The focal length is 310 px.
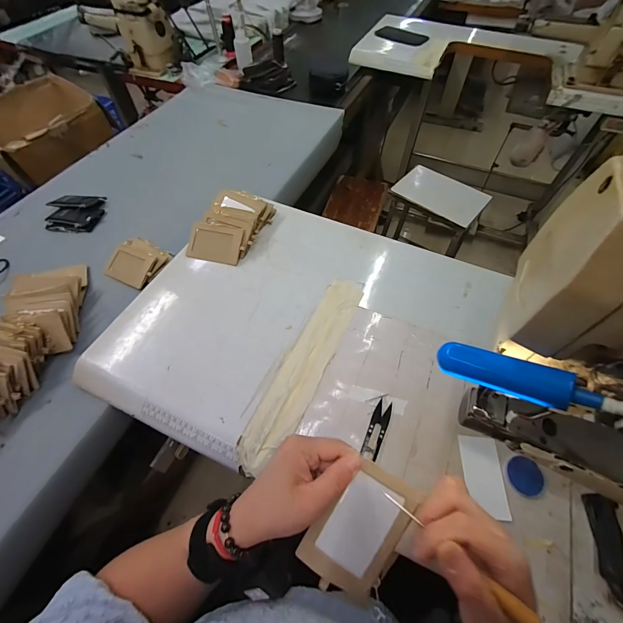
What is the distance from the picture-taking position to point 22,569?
1.470 feet

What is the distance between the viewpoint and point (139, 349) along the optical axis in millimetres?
518

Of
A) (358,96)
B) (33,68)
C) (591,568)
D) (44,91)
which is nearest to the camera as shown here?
(591,568)

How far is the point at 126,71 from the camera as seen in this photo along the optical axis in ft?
4.286

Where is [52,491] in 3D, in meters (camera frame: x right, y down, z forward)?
(-0.380, 0.264, 0.457)

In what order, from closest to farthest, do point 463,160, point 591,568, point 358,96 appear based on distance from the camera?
point 591,568 < point 358,96 < point 463,160

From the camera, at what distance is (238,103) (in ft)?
3.460

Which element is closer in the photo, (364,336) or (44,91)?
(364,336)

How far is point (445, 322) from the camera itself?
1.796 feet

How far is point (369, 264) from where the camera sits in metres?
0.636

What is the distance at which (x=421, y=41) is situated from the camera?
3.995ft

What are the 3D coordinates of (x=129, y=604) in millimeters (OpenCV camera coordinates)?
(-163, 263, 279)

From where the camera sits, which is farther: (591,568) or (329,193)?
(329,193)

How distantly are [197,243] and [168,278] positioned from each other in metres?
0.089

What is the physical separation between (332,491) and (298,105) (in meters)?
1.133

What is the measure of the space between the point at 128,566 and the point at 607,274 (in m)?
0.447

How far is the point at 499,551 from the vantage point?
0.219 m

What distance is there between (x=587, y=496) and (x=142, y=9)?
5.725ft

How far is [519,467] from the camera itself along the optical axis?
42.2 cm

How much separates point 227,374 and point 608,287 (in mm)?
460

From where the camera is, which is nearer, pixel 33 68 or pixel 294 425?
pixel 294 425

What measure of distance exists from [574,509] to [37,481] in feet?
2.408

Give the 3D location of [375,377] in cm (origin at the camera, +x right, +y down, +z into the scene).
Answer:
(10.2, 10.6, 49.9)
